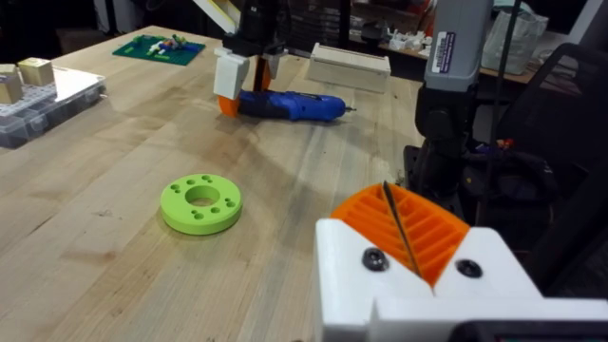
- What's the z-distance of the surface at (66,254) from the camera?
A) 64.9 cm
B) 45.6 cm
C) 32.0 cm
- C)
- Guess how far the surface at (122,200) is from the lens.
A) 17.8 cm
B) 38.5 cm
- B)
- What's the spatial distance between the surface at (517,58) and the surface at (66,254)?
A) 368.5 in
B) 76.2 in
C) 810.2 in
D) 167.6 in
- B)
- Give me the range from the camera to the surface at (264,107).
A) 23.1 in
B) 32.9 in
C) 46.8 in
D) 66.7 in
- A)
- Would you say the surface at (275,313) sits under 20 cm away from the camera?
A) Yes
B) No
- B)
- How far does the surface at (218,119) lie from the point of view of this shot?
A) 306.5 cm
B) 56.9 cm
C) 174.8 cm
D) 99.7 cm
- B)
